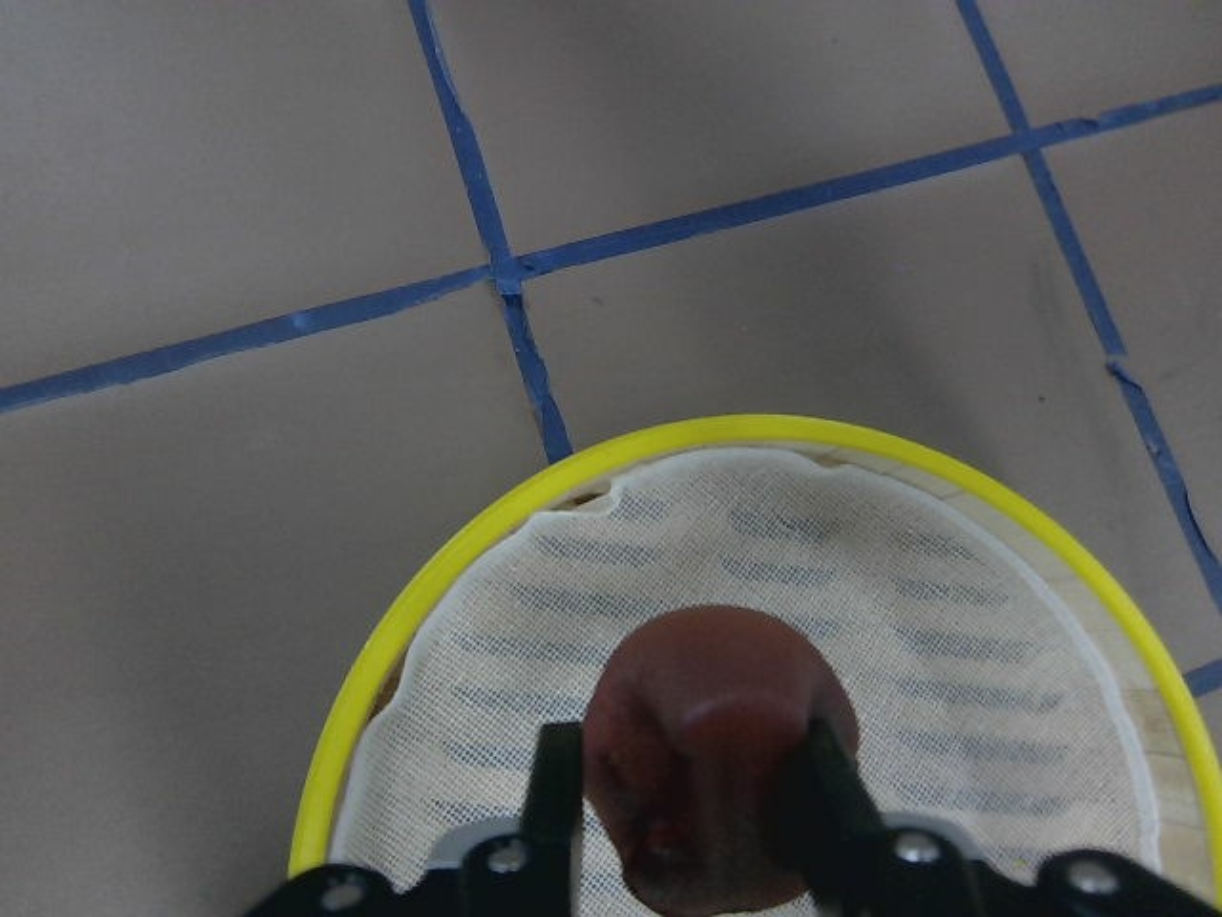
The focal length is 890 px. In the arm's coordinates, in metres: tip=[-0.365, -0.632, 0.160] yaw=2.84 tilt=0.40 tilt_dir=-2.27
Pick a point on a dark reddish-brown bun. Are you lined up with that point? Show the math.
Dark reddish-brown bun: at (718, 765)
Going straight down, the gripper lands at: (684, 779)
Error right in the image ≈ 0.002 m
Error up in the image ≈ 0.004 m
Image right, in the arm's axes = (cos(yaw), sin(yaw)) = (cos(2.84), sin(2.84)) = (-0.955, 0.297)
Image up, in the arm's axes = (-sin(yaw), cos(yaw)) = (-0.297, -0.955)
Move = error right × image right + error up × image up = 0.002 × (-0.955, 0.297) + 0.004 × (-0.297, -0.955) = (-0.003, -0.003) m
Goal = tip + move = (-0.365, -0.632) + (-0.003, -0.003) = (-0.368, -0.635) m
Distance to move = √((-0.003)² + (-0.003)²) = 0.004 m
Lined up (within 0.02 m)? 0.004 < 0.02, so yes
